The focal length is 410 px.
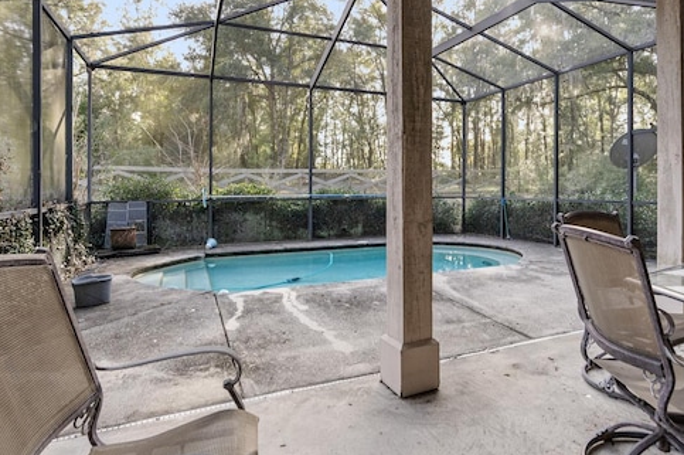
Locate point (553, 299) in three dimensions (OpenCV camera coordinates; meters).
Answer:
(2.22, 0.76, 4.16)

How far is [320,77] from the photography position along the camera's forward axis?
9.08m

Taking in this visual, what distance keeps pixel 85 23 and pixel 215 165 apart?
3.30 meters

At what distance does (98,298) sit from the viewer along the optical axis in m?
4.43

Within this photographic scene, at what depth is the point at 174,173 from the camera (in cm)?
904

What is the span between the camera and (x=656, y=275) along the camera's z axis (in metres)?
1.92

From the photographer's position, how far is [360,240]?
9.58 metres

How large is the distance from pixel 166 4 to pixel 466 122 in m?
6.92

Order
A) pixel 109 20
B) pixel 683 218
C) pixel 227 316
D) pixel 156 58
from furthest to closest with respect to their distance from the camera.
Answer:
pixel 156 58, pixel 109 20, pixel 227 316, pixel 683 218

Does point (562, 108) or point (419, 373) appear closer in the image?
point (419, 373)

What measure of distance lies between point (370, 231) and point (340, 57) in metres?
4.04

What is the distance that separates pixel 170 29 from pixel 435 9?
4285 mm

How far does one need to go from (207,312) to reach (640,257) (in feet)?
12.1

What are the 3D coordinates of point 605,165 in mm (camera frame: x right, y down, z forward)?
(4770, -1125, 7031)

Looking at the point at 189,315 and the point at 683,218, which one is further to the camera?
the point at 189,315

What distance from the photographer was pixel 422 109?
2.32 meters

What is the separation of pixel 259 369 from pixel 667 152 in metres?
3.50

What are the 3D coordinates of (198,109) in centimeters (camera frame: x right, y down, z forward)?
(-316, -264, 961)

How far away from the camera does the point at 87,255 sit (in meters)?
7.05

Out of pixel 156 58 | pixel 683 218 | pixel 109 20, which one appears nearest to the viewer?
pixel 683 218

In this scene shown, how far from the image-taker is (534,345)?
2.98 m

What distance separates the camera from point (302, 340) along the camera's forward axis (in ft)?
10.7

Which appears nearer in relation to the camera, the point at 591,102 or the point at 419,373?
the point at 419,373
